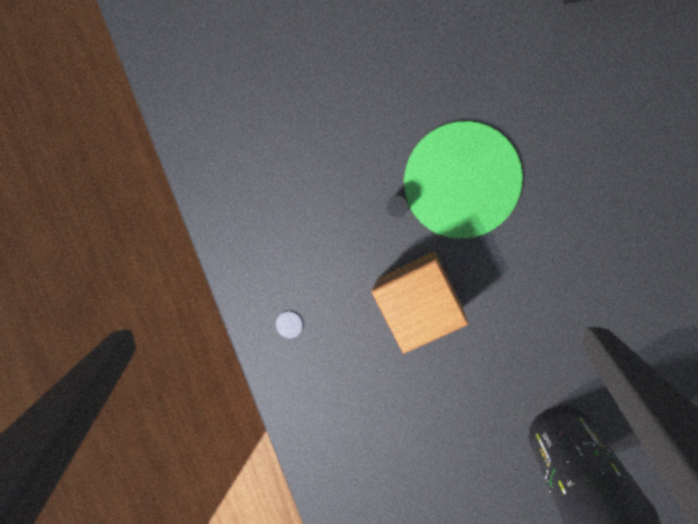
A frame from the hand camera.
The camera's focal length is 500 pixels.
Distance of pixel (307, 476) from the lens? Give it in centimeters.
45.2
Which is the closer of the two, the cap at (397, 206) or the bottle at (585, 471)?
bottle
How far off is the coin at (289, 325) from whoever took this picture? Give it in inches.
17.0
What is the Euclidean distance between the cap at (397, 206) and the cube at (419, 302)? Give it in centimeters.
7.5
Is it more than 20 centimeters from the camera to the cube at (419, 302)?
yes
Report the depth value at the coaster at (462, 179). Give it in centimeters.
39.2
